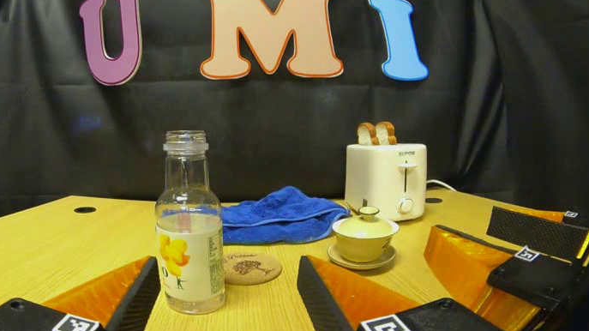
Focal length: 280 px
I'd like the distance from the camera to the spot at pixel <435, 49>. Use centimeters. Roughly 63.6 centimeters from the viewpoint.
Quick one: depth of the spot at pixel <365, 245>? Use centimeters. Depth: 31.0 centimeters.
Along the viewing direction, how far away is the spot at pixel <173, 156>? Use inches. 8.1 inches from the camera.
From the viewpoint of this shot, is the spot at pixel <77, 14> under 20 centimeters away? No
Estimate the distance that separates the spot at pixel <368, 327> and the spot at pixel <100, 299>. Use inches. They're about 4.2 inches apart.
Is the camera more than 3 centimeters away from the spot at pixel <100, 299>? Yes
